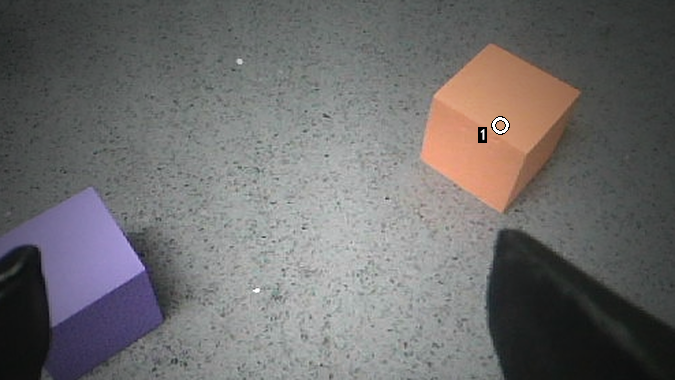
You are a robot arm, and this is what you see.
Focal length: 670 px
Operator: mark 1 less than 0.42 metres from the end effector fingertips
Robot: Yes.
